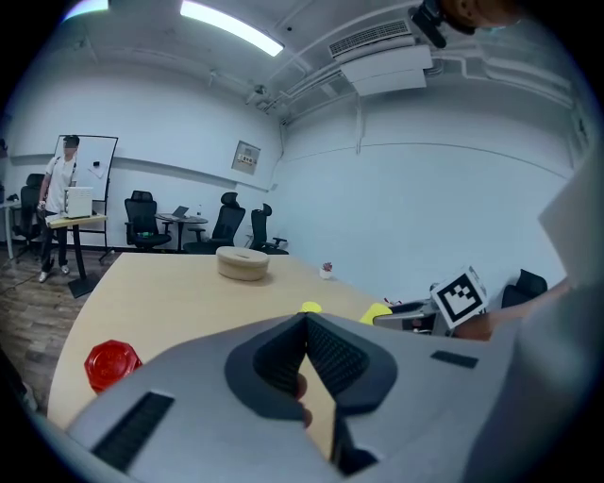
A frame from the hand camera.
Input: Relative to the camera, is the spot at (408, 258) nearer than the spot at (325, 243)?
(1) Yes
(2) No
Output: 1
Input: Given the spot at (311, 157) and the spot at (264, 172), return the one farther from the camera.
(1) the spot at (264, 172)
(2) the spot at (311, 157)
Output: 1
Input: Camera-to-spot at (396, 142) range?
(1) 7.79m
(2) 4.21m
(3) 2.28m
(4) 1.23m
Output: 4
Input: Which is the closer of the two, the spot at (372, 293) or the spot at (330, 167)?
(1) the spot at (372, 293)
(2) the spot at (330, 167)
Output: 1
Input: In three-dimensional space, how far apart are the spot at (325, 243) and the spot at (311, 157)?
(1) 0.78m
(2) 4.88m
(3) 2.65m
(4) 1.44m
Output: 4
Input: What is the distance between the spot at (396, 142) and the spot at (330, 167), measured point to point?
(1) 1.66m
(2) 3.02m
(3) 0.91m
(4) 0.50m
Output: 3
